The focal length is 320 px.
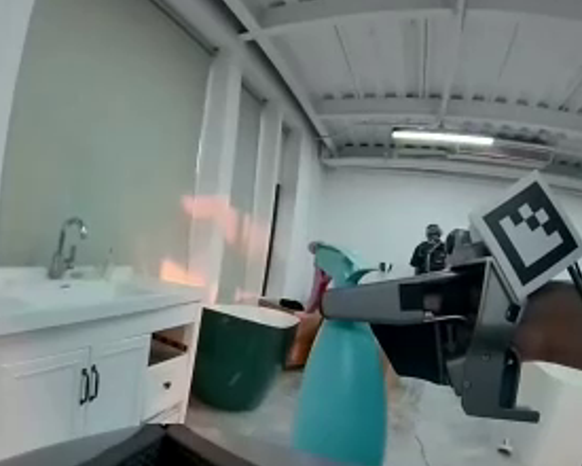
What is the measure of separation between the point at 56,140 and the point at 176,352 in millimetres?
1148

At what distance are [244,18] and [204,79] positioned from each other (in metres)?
0.594

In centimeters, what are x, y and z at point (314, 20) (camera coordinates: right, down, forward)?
(28.8, -167.6, 244.5)

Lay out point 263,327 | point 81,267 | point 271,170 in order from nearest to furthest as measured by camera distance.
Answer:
point 81,267 < point 263,327 < point 271,170

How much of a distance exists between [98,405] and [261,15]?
3004 millimetres

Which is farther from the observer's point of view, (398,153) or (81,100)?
(398,153)

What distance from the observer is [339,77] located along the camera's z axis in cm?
381.8

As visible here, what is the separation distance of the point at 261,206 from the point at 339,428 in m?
3.355

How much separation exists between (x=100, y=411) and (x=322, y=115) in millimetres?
4368

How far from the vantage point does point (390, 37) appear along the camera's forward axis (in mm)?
2966

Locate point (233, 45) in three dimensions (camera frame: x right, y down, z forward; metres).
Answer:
(-0.382, -1.596, 2.546)

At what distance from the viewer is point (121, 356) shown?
2.918 ft

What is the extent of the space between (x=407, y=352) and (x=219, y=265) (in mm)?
2333

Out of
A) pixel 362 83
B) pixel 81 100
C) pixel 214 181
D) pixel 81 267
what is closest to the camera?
pixel 81 267

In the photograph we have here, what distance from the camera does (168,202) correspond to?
207.9cm

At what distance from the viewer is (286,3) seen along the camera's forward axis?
8.274 feet

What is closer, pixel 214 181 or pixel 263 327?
pixel 263 327

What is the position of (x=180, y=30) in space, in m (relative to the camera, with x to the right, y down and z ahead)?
(-0.704, -1.544, 2.120)

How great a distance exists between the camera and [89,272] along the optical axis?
3.909ft

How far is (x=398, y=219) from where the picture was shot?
5.700m

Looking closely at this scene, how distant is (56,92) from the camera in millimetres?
1151

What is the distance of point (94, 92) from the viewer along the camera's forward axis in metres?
1.383
